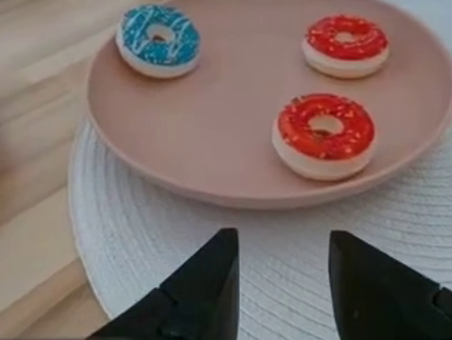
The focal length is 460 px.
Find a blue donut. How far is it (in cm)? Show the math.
Pixel: (168, 53)
Edges: (121, 30), (200, 40)
Size in pixels = sqrt((200 - 121)^2 + (40 - 30)^2) = 80 px
Actual size ≈ 4.7 cm
Depth = focal length * actual size / size in pixels = 460 * 4.7 / 80 = 27.0 cm
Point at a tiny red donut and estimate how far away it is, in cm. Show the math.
Pixel: (340, 146)
Edges: (278, 126), (374, 126)
Size in pixels = 374 - 278 = 96 px
Actual size ≈ 4.6 cm
Depth = focal length * actual size / size in pixels = 460 * 4.6 / 96 = 22.0 cm
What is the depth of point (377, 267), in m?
0.083
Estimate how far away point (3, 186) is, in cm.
23.5
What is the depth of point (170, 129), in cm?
24.4
